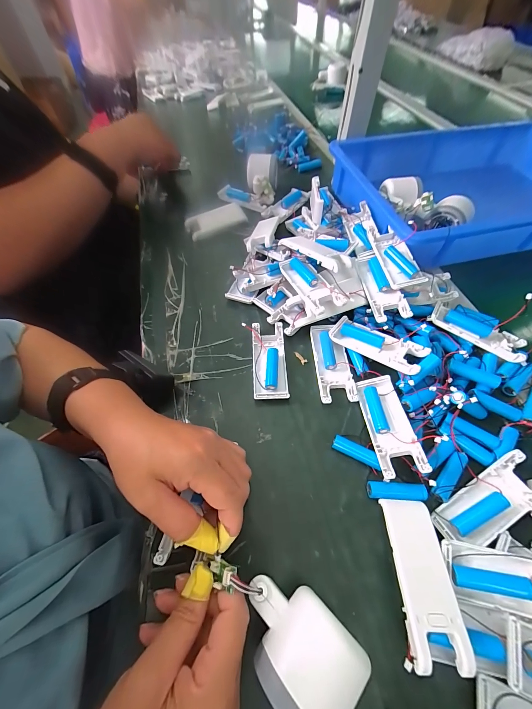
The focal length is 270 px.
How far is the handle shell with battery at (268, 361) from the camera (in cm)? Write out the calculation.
Edge pixels: (258, 323), (266, 400)
True span ≈ 9.3 cm
Apparent span = sqrt((266 - 258)^2 + (400 - 323)^2) = 77 px
Distance from the camera = focal length * true span / apparent span = 270 * 9.3 / 77 = 32.6 cm
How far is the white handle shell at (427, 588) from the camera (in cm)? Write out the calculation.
Edge pixels: (396, 500), (431, 675)
True span ≈ 14.0 cm
Apparent span = sqrt((431 - 396)^2 + (675 - 500)^2) = 178 px
Distance from the camera = focal length * true span / apparent span = 270 * 14.0 / 178 = 21.2 cm
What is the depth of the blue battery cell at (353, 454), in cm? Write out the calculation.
Edge pixels: (332, 442), (380, 466)
True span ≈ 5.3 cm
Apparent span = sqrt((380 - 332)^2 + (466 - 442)^2) = 54 px
Distance from the camera = focal length * true span / apparent span = 270 * 5.3 / 54 = 26.5 cm
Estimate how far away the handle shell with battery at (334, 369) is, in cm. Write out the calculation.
Edge pixels: (317, 326), (331, 403)
True span ≈ 9.4 cm
Apparent span = sqrt((331 - 317)^2 + (403 - 326)^2) = 78 px
Distance from the camera = focal length * true span / apparent span = 270 * 9.4 / 78 = 32.5 cm
